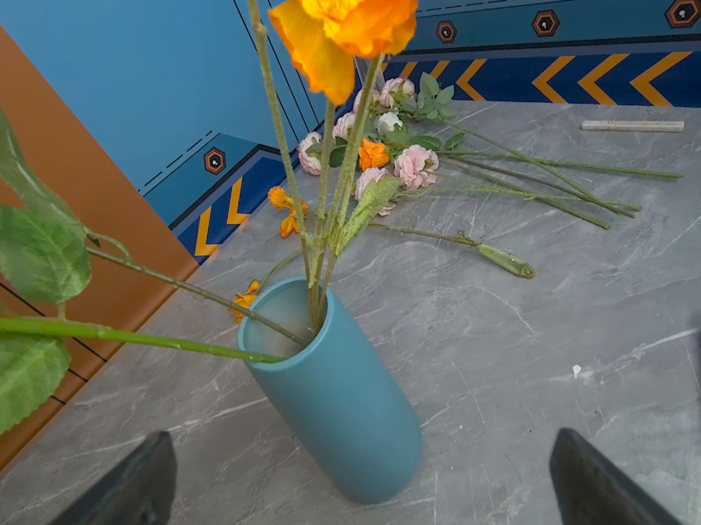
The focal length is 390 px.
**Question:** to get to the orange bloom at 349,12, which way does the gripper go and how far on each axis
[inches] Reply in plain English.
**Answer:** 0.1 in left, 3.6 in up and 3.3 in forward in the gripper frame.

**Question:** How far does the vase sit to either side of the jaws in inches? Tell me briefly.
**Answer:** Probably 0.7 in left.

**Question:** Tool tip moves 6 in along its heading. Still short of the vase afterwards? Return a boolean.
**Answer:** False

